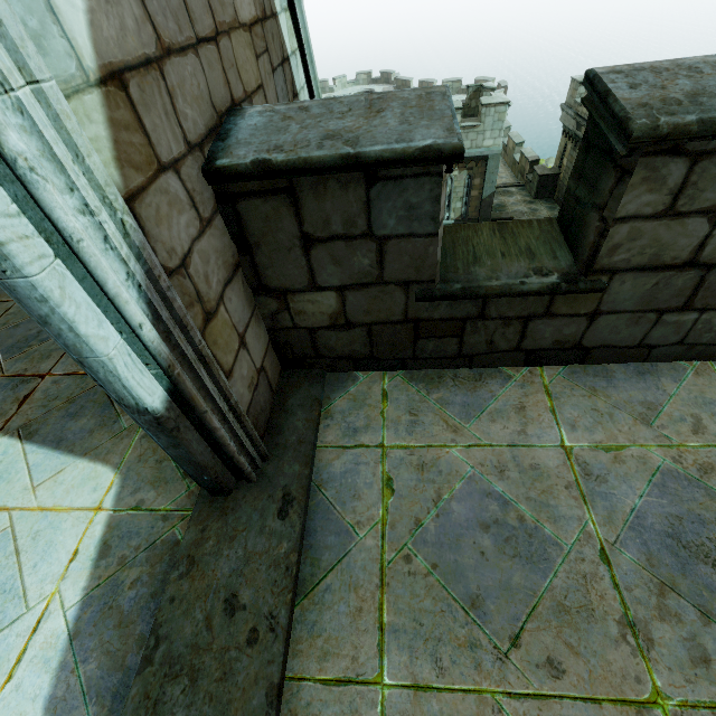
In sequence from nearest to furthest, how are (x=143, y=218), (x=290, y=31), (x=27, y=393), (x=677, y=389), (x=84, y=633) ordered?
(x=143, y=218) → (x=84, y=633) → (x=677, y=389) → (x=27, y=393) → (x=290, y=31)

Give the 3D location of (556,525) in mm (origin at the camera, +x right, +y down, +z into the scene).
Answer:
(1114, 938, 2008)

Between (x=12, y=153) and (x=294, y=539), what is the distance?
6.54 ft

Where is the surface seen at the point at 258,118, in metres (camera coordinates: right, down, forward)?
(-0.56, -1.36, 2.03)

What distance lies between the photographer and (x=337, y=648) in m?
1.73

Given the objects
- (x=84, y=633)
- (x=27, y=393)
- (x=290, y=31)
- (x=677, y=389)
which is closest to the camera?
(x=84, y=633)

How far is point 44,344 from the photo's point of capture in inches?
142

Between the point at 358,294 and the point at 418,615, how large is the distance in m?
1.82

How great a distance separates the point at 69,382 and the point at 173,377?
2.43 m

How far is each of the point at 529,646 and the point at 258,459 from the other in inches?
68.3

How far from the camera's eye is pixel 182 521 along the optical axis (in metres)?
2.23

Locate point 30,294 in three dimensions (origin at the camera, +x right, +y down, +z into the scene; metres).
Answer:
(-1.02, -0.20, 1.12)

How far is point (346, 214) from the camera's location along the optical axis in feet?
6.44

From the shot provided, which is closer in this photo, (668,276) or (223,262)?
(223,262)

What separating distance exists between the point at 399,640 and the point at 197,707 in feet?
3.12

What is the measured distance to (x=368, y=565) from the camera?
196 centimetres

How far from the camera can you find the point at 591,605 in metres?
1.75

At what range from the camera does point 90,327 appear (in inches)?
49.3

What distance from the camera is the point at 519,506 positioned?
2.10 metres

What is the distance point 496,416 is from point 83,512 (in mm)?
2834

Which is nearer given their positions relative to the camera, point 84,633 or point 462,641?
point 462,641

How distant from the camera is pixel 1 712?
1.70m

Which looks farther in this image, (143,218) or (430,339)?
(430,339)
